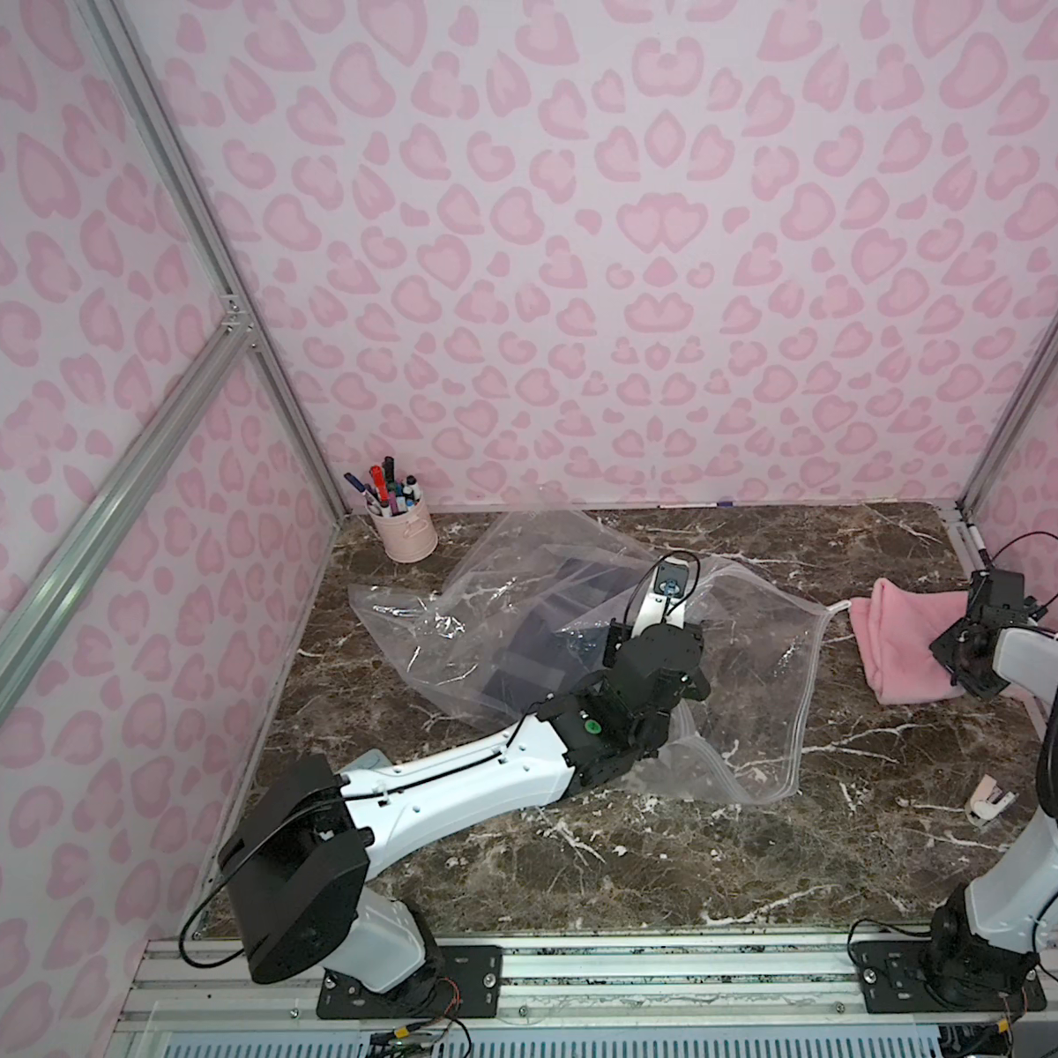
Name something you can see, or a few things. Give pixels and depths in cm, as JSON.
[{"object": "pink pen holder cup", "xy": [413, 534], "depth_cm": 110.4}]
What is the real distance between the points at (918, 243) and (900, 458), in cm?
38.9
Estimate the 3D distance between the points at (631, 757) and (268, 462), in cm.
81.2
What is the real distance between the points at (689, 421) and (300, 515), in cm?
69.9
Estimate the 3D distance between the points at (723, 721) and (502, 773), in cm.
50.1
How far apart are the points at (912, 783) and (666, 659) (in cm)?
53.3
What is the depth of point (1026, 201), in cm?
86.8
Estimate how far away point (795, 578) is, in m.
1.132
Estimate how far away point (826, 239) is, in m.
0.909
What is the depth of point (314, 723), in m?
0.967
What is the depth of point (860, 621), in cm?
104.7
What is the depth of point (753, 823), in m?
0.867
